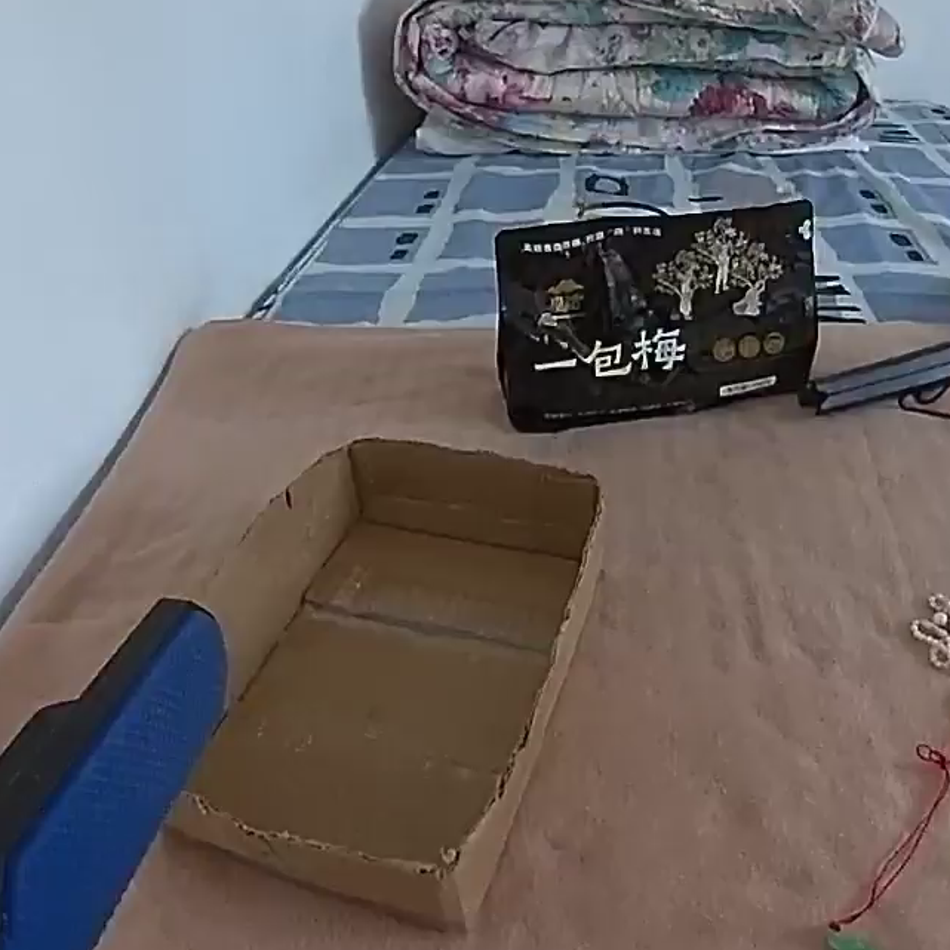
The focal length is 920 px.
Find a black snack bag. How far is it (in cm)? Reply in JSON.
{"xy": [618, 311], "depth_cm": 64.9}
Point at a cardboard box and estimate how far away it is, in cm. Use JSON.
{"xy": [405, 606], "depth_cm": 48.8}
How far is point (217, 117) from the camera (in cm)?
80.5
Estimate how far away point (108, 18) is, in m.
0.601
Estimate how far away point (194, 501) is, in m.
0.576
